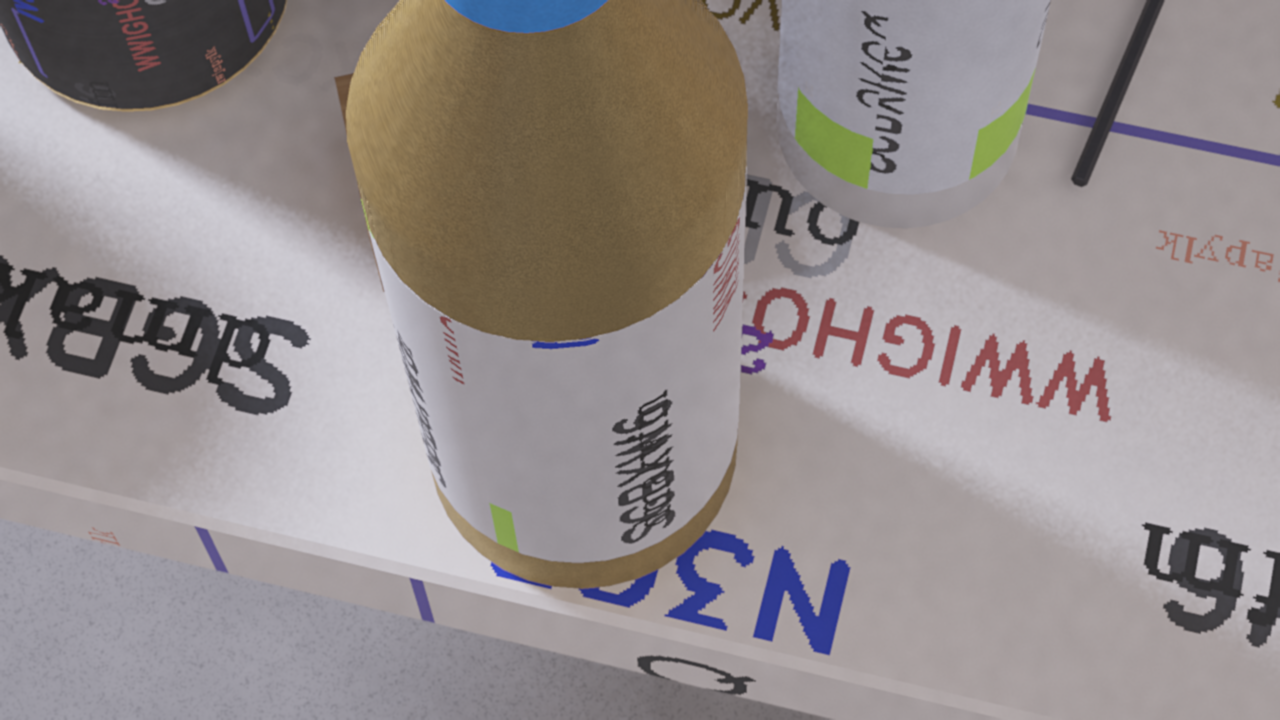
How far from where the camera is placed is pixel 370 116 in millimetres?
380

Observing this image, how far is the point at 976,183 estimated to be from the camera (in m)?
0.521

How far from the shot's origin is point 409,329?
1.367ft

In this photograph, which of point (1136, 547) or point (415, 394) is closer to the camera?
point (415, 394)

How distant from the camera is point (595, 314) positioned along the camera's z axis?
0.387 metres

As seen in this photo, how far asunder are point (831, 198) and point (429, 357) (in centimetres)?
13.8

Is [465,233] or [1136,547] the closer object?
[465,233]

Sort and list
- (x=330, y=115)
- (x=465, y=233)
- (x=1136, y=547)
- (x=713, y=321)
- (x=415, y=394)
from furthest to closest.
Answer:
(x=330, y=115), (x=1136, y=547), (x=415, y=394), (x=713, y=321), (x=465, y=233)

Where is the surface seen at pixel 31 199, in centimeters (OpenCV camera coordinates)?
(-13.4, -3.5, 53.8)

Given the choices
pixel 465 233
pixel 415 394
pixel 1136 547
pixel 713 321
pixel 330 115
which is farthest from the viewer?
pixel 330 115

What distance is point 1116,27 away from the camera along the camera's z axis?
0.551 m

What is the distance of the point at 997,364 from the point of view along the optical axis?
51.5 cm

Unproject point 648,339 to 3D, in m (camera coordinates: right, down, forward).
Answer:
(0.001, -0.003, 0.401)

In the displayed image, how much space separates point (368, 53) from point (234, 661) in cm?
109.1

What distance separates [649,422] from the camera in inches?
16.96

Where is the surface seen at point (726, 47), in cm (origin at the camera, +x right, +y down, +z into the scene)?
(1.4, -5.0, 39.0)

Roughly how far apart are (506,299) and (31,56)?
19.9 centimetres

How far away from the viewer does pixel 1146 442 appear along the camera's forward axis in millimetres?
507

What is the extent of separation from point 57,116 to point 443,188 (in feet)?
0.674

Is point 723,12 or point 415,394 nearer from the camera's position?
point 415,394

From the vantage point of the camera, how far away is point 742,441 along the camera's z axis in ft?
1.670

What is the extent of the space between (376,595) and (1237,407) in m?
0.184

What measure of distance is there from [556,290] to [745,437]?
0.456 ft
